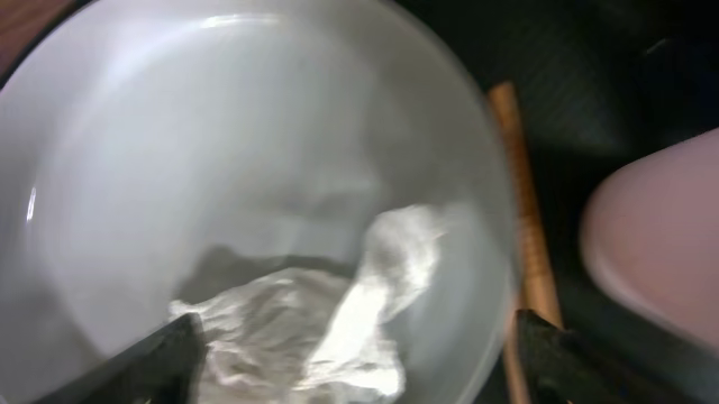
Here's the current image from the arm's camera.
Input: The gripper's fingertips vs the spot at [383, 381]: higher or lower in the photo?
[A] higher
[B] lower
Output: [A] higher
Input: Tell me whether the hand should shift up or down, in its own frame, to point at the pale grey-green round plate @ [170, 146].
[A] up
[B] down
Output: [A] up
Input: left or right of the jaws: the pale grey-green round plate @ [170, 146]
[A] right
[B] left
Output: [B] left
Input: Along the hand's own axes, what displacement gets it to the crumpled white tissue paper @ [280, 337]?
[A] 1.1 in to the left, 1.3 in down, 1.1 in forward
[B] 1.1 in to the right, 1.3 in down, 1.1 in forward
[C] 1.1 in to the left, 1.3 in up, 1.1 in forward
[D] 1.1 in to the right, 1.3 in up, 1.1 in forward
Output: [A] 1.1 in to the left, 1.3 in down, 1.1 in forward
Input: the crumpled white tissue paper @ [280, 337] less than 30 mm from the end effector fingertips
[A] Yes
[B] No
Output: [B] No
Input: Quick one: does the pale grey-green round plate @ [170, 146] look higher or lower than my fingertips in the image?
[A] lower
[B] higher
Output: [B] higher
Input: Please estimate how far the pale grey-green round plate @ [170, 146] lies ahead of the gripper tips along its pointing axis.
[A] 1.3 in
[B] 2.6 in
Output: [B] 2.6 in
